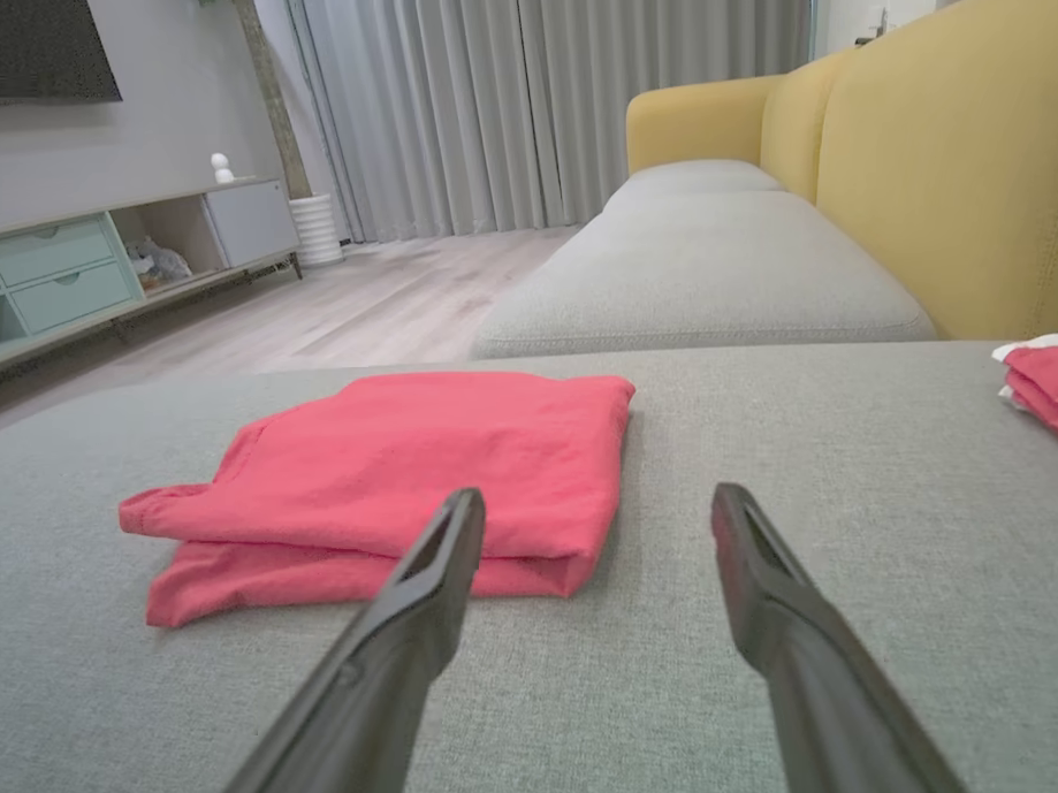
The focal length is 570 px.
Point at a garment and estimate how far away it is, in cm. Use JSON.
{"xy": [406, 481], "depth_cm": 25.5}
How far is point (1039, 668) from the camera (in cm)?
18.1
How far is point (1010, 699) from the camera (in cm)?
17.4
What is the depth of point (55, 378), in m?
1.880
